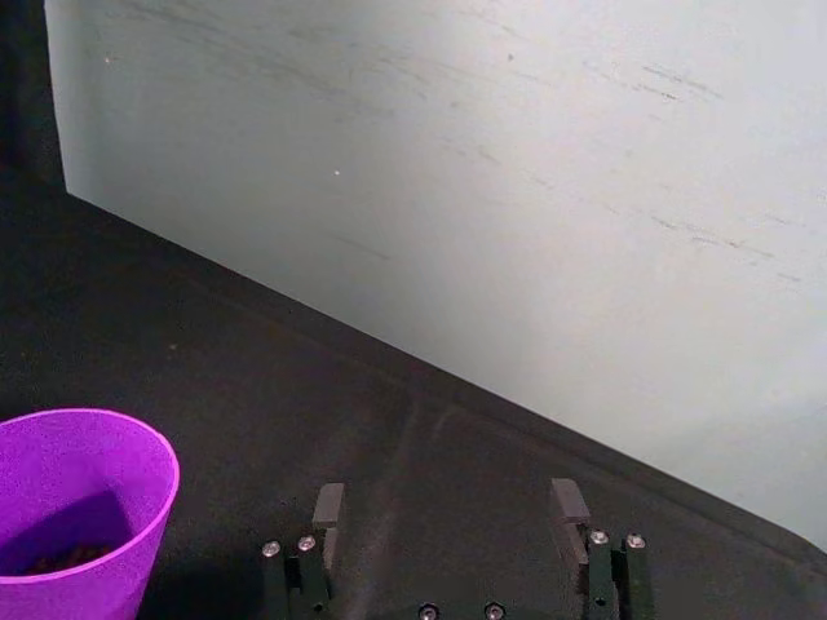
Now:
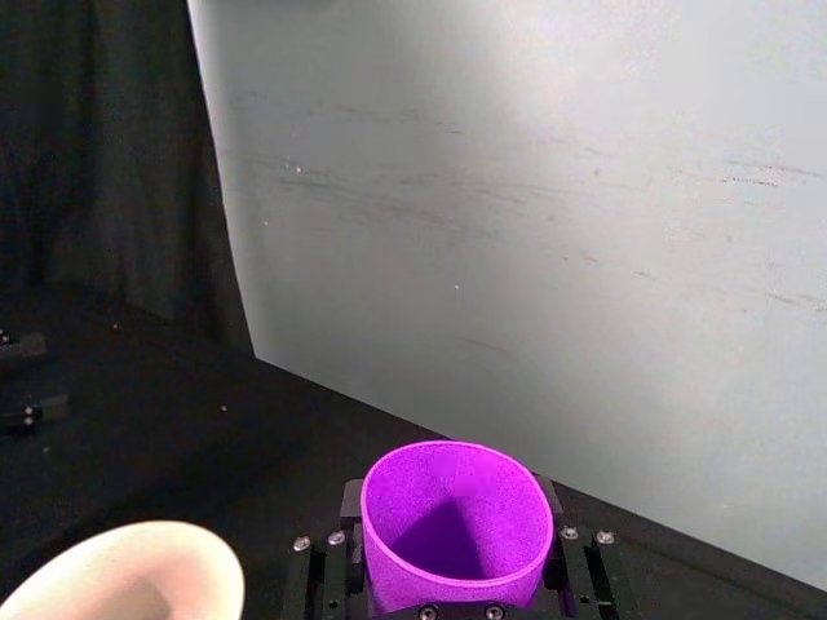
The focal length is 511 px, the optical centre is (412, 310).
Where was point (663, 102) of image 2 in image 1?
out of view
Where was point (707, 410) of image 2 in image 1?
[574, 335]
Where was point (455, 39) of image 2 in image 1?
out of view
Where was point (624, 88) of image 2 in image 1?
out of view
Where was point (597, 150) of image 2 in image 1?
[517, 31]
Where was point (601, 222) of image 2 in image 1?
[506, 117]
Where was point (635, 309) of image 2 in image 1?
[523, 219]
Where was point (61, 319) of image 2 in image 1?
out of view
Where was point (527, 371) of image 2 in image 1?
[400, 280]
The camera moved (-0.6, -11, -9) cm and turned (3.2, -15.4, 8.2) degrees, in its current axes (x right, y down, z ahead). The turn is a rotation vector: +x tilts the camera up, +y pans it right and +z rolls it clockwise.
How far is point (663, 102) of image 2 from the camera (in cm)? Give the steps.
Same point in image 1: out of view, so can't triangulate
Estimated depth ≈ 58.5 cm
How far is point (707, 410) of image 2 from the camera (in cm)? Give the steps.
Same point in image 1: (574, 335)
Lens distortion: small
Corrected for the turn = (574, 335) rotated by (-3.2, 15.4, -8.2) degrees = (749, 332)
Shift in y = 332 − 410 = -78 px
Pixels from centre = 332 − 310 = 22 px
Depth = (focal length × move down − pixels from centre × move ahead) / shift = (511 × (-11) − 22 × (-9)) / (-78) = (-5621 − (-198)) / (-78) = -5423 / (-78) = 69.5 cm
